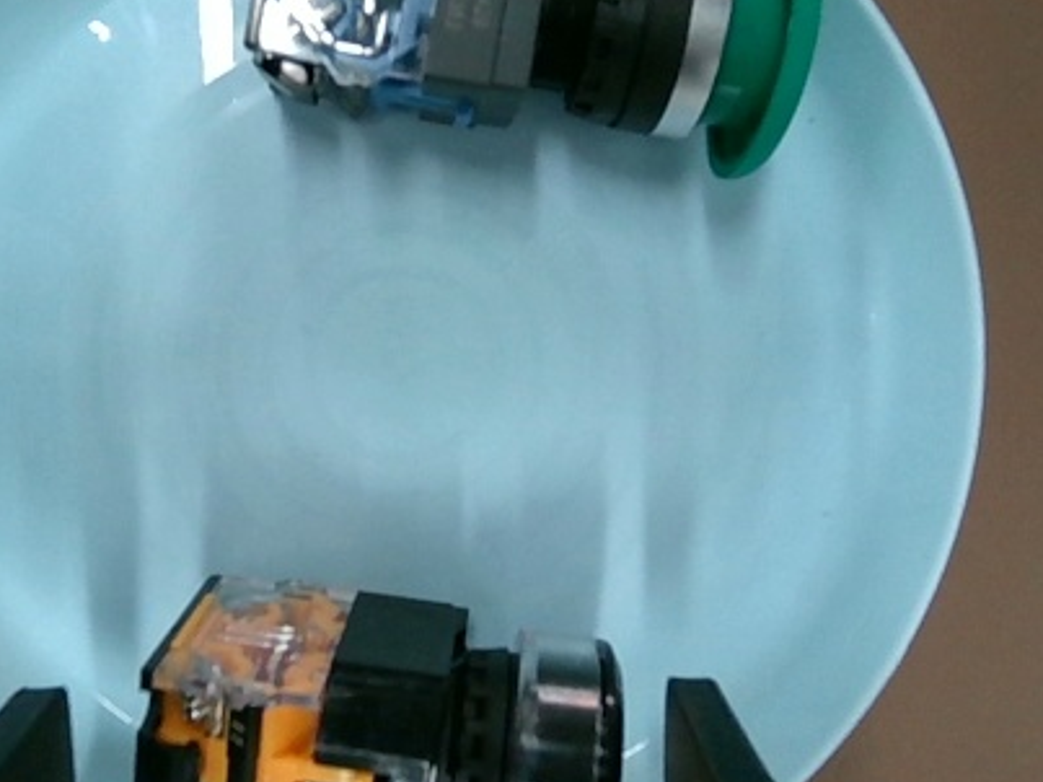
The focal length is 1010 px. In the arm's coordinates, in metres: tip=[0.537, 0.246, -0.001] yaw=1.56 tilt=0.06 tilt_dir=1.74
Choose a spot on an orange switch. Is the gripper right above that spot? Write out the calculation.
Orange switch: pixel (379, 726)
Spot straight below the gripper: (374, 703)
Offset right in the image ≈ 0.001 m
Offset up in the image ≈ 0.008 m, ignoring height (the point only appears below the landing spot because of the viewpoint)
Image right, in the arm's axes = (cos(yaw), sin(yaw)) = (cos(1.56), sin(1.56)) = (0.011, 1.000)
Image up, in the arm's axes = (-sin(yaw), cos(yaw)) = (-1.000, 0.011)
Move = offset right × image right + offset up × image up = 0.001 × (0.011, 1.000) + 0.008 × (-1.000, 0.011) = (-0.008, 0.001) m
Goal = tip + move = (0.537, 0.246) + (-0.008, 0.001) = (0.529, 0.247) m
Distance to move = √((-0.008)² + 0.001²) = 0.008 m
Lined up (within 0.02 m)? 0.008 < 0.02, so yes
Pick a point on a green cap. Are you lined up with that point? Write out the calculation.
Green cap: pixel (769, 50)
Spot straight below the gripper: (374, 703)
Offset right in the image ≈ 0.059 m
Offset up in the image ≈ 0.102 m
Image right, in the arm's axes = (cos(yaw), sin(yaw)) = (cos(1.56), sin(1.56)) = (0.011, 1.000)
Image up, in the arm's axes = (-sin(yaw), cos(yaw)) = (-1.000, 0.011)
Move = offset right × image right + offset up × image up = 0.059 × (0.011, 1.000) + 0.102 × (-1.000, 0.011) = (-0.101, 0.060) m
Goal = tip + move = (0.537, 0.246) + (-0.101, 0.060) = (0.436, 0.306) m
Distance to move = √((-0.101)² + 0.060²) = 0.117 m
Lined up (within 0.02 m)? 0.117 ≥ 0.02, so no
